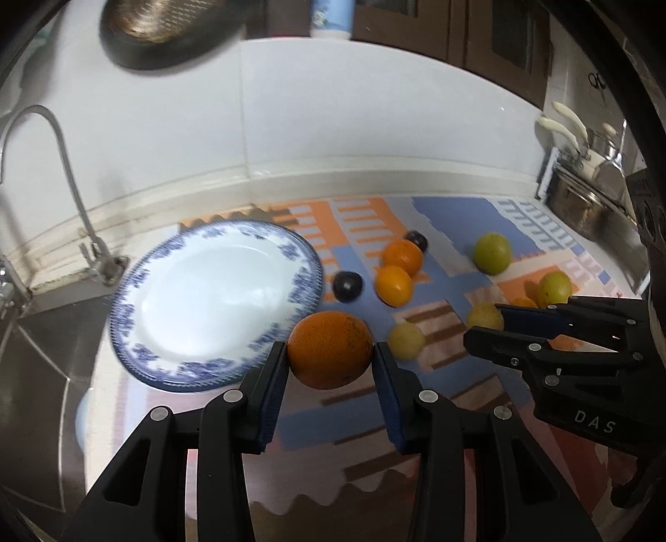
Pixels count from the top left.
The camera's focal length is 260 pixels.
> Between the small fruit at (485, 317) and pixel (518, 426), what's closest to the camera?
pixel (518, 426)
> The small fruit at (485, 317) to the blue-and-white plate at (195, 292), how far?
approx. 24.2 centimetres
> How far off is the blue-and-white plate at (195, 292) from whoever took this picture?
approx. 22.2 centimetres
> Which has the larger distance to the camera, pixel (171, 367) or pixel (377, 178)?
pixel (377, 178)
> What is the distance between the camera and pixel (398, 487)?
approx. 11.5 centimetres
